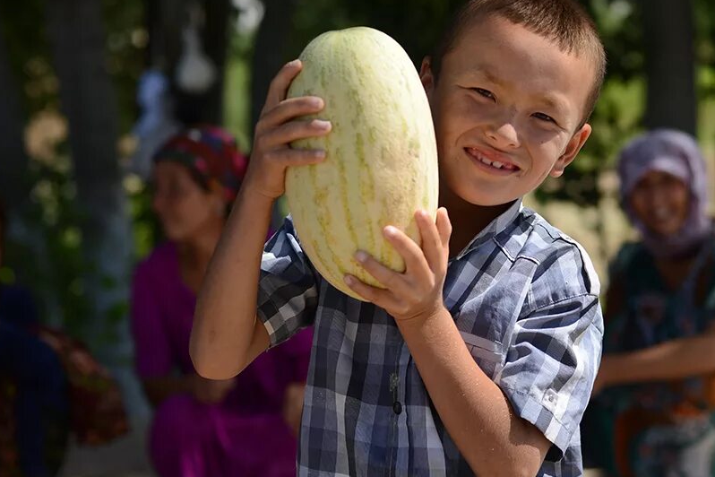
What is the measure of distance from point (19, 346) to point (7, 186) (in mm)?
2912

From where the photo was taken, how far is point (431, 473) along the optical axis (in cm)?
192

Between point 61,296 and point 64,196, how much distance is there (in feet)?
2.28

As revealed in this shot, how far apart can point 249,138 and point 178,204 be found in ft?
11.3

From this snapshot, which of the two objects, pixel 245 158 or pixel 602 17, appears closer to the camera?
pixel 245 158

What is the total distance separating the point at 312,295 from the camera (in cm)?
212

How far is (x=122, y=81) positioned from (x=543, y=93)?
9402 millimetres

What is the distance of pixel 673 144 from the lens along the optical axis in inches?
178

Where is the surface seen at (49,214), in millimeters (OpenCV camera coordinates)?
(-1857, -143, 6885)

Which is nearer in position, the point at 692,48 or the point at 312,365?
the point at 312,365

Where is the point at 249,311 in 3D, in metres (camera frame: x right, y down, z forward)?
(-0.19, 0.13, 1.95)

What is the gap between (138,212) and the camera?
25.3ft

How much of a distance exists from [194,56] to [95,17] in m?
1.14

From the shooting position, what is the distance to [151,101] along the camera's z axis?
7398 mm

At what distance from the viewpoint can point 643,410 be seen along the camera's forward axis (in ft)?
15.0

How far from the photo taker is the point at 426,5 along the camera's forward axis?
24.7 feet

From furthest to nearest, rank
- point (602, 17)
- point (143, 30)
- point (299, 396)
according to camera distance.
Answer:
1. point (143, 30)
2. point (602, 17)
3. point (299, 396)

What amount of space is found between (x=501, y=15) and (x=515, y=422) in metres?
0.67

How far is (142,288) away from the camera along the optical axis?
4.47m

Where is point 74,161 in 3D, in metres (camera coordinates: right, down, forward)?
(-1.58, -0.43, 6.36)

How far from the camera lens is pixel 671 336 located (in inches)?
178

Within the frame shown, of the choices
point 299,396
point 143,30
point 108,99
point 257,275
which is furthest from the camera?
point 143,30
